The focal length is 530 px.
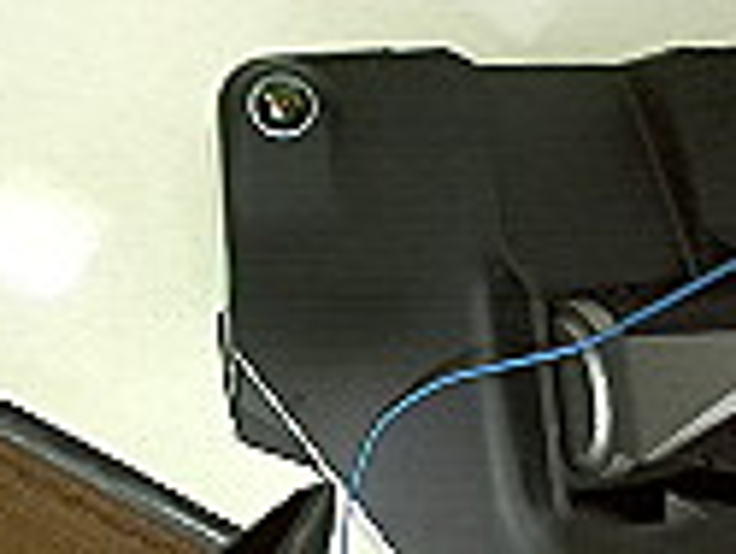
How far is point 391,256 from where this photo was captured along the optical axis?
1.378ft

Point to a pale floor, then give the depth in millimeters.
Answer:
(73, 162), 699 millimeters

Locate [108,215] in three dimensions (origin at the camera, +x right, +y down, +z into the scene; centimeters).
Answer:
(-32.4, -7.8, 69.7)

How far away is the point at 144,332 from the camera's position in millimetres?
685

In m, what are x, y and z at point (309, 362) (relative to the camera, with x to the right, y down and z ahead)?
(-0.043, 0.063, 0.398)

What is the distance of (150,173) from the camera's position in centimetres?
70.6

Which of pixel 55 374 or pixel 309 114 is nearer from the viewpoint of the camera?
pixel 309 114

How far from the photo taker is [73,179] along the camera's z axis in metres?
0.697

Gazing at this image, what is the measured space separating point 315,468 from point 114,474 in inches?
13.76

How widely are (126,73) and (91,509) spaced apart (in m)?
0.540

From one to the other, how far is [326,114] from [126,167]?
379 mm

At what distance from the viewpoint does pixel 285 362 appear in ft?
1.305

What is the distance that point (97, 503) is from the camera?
0.656m

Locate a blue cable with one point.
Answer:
(503, 368)

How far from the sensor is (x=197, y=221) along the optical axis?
706 millimetres

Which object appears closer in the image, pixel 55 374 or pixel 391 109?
pixel 391 109

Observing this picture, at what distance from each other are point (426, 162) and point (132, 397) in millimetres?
474

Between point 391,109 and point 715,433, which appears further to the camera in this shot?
point 391,109

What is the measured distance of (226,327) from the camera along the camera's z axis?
407 mm
